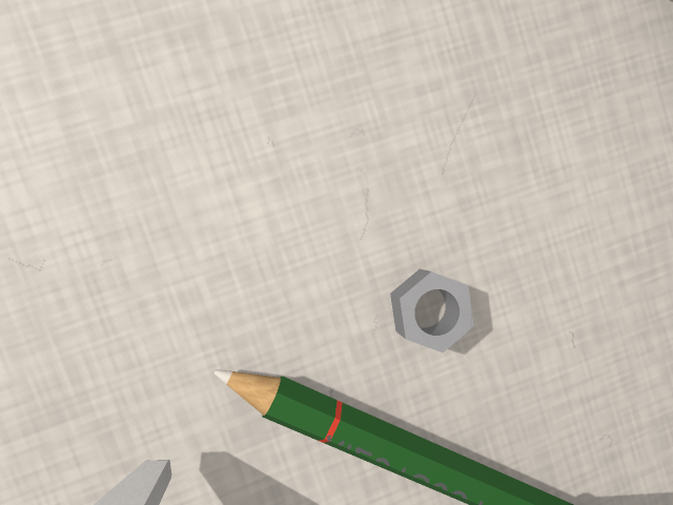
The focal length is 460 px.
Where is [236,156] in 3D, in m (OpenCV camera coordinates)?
(-0.023, -0.022, 0.104)

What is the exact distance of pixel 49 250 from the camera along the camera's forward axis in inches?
3.90

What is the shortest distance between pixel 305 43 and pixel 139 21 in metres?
0.036

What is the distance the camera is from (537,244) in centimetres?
11.5

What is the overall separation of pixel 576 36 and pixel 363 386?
3.94 inches

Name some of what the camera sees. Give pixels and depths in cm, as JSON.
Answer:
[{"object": "pencil", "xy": [381, 442], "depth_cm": 10.1}, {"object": "nut", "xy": [450, 319], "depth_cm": 10.7}]

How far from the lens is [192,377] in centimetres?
10.4

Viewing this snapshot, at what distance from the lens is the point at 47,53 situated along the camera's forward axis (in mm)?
97

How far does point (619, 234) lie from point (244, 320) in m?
0.096

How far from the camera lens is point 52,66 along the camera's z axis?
9.8 centimetres

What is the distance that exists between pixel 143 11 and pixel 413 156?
0.067 metres

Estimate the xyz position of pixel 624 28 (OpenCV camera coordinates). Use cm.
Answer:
(7.2, -5.6, 11.5)

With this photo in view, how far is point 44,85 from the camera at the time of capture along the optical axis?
0.098 m

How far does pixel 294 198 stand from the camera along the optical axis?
10.6 cm

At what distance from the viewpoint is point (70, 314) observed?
0.100 m
